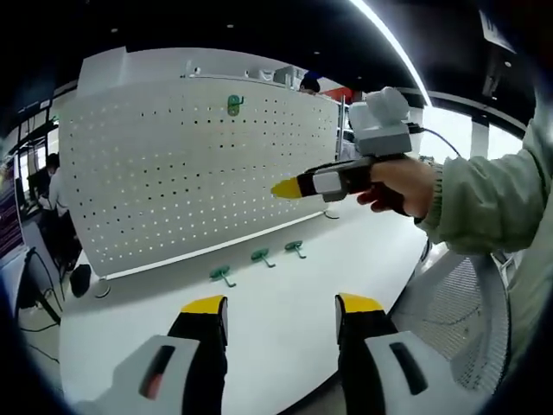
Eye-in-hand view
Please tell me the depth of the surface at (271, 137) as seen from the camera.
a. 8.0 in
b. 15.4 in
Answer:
b. 15.4 in
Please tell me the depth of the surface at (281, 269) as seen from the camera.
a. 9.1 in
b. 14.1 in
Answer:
b. 14.1 in
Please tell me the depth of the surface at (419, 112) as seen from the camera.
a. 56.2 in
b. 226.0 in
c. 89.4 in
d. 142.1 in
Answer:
d. 142.1 in
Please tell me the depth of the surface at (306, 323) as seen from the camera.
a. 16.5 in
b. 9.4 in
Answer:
b. 9.4 in
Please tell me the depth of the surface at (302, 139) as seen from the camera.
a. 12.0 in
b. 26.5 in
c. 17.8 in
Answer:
c. 17.8 in
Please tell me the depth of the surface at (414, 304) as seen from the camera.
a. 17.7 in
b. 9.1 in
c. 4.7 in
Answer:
b. 9.1 in
